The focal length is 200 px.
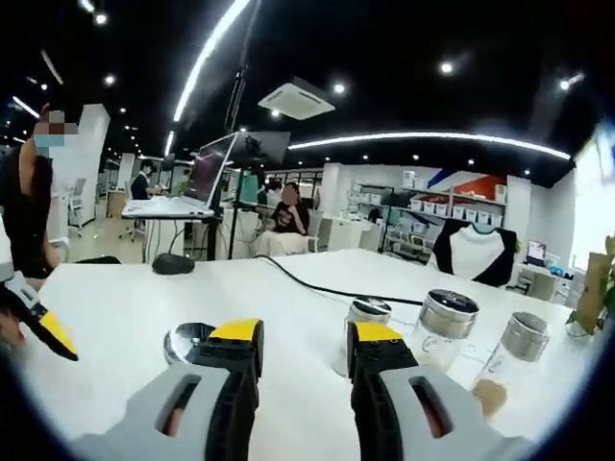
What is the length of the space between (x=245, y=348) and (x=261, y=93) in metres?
3.81

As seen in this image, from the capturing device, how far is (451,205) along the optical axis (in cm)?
367.1

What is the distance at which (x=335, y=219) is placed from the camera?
3.35m

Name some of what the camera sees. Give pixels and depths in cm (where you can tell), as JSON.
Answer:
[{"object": "shiny round lid", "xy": [184, 341], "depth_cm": 9.3}, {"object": "laptop", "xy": [197, 182], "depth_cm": 60.2}, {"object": "black cable", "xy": [318, 288]}]

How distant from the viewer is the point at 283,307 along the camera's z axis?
1.073 feet

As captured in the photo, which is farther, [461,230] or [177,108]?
[177,108]

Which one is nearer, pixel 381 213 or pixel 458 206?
pixel 458 206

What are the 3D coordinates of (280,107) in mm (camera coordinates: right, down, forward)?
(-418, -2026, 2864)

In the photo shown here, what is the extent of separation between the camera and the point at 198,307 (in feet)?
0.87

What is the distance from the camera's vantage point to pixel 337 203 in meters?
5.64

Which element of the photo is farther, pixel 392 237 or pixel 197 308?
pixel 392 237

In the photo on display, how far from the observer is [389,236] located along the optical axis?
14.011 feet

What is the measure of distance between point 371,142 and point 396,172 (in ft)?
3.50

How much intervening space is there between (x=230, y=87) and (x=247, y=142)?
6.904 ft

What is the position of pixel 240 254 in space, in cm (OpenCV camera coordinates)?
(-63.4, 22.7, 190.8)

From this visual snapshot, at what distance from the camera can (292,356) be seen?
208 millimetres

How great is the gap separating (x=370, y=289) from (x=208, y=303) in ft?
1.19

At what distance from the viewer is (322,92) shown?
248.8cm
